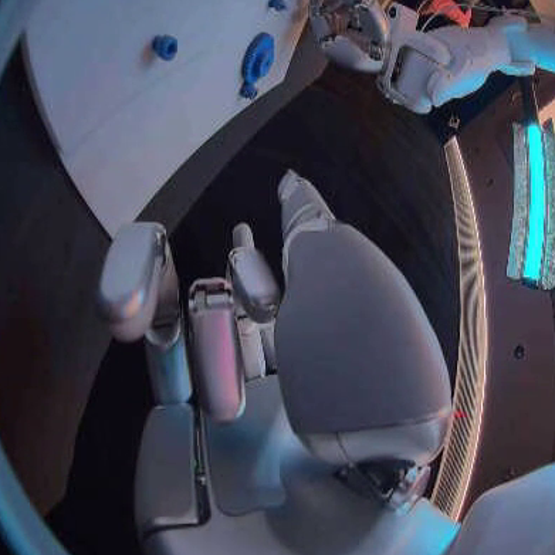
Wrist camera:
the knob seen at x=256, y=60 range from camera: 183mm
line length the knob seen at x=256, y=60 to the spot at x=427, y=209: 1686mm
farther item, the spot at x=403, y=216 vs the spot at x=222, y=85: the spot at x=403, y=216
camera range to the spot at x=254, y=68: 193mm
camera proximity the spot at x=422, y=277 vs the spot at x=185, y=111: the spot at x=185, y=111
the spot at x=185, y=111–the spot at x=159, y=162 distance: 50mm
